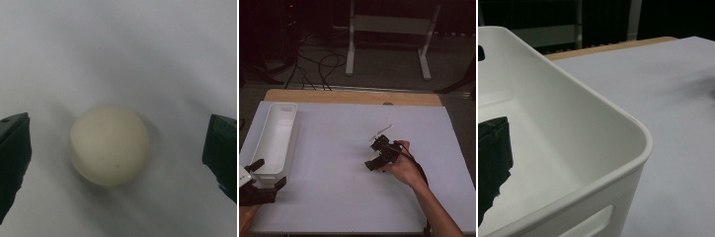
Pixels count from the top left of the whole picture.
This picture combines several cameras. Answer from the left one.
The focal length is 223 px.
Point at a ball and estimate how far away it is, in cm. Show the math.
Pixel: (109, 144)
Opposite edges: (108, 104), (112, 186)
Span in pixels = √((112 − 108)² + (186 − 104)²) = 82 px
True span ≈ 3.8 cm
Distance = focal length × true span / span in pixels = 223 × 3.8 / 82 = 10.3 cm
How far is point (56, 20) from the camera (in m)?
0.146
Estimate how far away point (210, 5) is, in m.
0.148
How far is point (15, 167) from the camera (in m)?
0.083
